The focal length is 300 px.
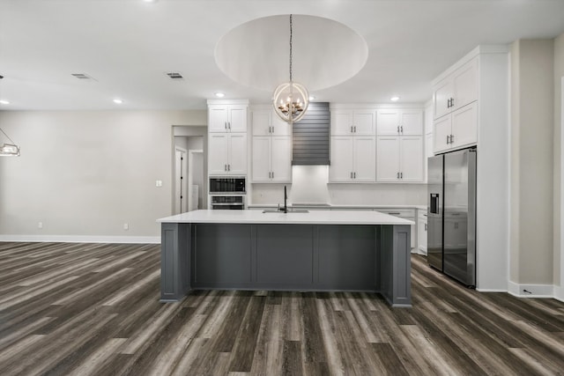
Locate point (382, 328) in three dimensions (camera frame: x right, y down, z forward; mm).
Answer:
(853, 1192, 2498)

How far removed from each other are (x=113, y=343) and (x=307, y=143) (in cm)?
435

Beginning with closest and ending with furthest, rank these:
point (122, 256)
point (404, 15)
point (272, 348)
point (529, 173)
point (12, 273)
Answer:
point (272, 348) → point (404, 15) → point (529, 173) → point (12, 273) → point (122, 256)

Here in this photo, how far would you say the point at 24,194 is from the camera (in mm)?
6395

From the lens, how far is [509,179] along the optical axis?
3.42 metres

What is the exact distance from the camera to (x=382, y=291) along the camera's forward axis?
3289 millimetres

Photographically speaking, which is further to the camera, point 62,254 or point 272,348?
point 62,254

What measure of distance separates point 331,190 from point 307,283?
289cm

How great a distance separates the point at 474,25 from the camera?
9.84 ft

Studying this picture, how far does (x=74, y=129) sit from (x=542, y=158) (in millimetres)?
8037

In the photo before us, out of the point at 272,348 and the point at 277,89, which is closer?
the point at 272,348

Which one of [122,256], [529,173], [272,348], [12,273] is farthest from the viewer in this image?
[122,256]

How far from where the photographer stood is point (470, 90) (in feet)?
11.9

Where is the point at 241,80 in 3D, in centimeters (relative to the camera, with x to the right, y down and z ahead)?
(-64, -168, 462)

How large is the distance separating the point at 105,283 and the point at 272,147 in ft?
11.3

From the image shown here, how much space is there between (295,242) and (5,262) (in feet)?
15.3

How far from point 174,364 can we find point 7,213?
6.87 m

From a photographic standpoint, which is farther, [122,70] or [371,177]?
[371,177]

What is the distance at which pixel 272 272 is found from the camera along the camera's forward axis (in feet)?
11.2

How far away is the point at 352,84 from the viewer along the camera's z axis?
4.70 m

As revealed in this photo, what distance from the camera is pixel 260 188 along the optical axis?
19.5 feet

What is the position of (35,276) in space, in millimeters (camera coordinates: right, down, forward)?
(-3271, 1170, 3924)

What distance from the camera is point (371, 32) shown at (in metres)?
3.09
